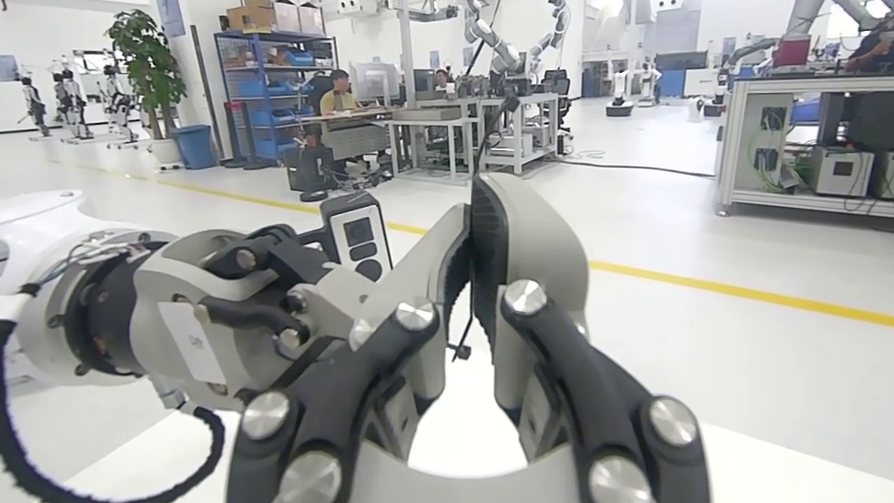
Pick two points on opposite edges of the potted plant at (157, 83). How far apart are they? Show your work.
Real span ≈ 46.0 cm
Edge pixels: (136, 92), (180, 75)
Apparent span = √((180 - 136)² + (92 - 75)²) = 47 px
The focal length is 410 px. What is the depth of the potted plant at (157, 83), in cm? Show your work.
Depth = focal length · real span / apparent span = 410 · 46.0 / 47 = 401.3 cm
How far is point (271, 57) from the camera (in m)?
4.278
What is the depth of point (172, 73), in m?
4.226
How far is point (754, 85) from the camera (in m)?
2.632
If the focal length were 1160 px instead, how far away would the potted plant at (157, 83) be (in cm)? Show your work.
Depth = focal length · real span / apparent span = 1160 · 46.0 / 47 = 1135.3 cm
